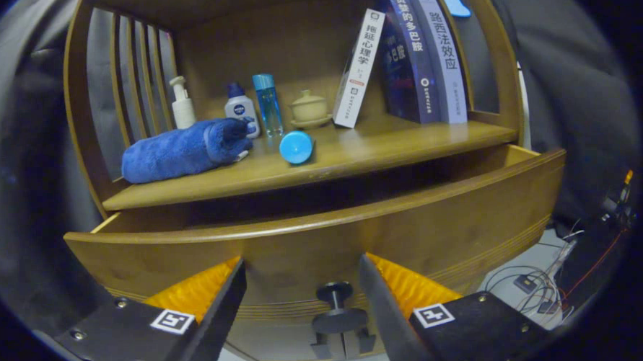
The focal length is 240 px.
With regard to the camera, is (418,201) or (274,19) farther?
(274,19)

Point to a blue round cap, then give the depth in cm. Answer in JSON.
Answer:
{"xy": [296, 146], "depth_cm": 21.8}

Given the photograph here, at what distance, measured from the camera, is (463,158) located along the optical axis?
12.72 inches

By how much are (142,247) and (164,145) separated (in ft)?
0.518

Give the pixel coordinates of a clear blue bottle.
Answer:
(267,104)

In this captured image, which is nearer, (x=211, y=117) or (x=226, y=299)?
(x=226, y=299)

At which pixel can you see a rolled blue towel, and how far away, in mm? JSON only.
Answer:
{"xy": [184, 151], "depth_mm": 237}

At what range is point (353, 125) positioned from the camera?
378 mm

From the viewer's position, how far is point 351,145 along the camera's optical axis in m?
0.268

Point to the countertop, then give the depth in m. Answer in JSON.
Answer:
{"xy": [411, 146], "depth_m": 0.227}

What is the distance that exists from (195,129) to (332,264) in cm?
23.1

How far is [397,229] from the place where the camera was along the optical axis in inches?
5.94

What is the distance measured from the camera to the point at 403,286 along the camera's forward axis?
0.105 m

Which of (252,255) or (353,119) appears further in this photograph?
(353,119)

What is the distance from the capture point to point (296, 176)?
206mm

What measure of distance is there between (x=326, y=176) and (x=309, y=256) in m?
0.085

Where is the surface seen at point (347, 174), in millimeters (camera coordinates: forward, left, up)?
(208, -23, 6)

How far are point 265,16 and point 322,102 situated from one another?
30.1 cm

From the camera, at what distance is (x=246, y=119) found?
38.1cm

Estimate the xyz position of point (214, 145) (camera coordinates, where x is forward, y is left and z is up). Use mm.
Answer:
(245, 120, 44)

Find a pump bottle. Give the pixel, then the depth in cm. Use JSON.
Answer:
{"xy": [182, 104], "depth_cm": 38.7}

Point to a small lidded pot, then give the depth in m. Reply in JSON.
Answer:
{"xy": [309, 108], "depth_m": 0.419}

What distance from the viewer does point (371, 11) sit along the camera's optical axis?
0.971 ft
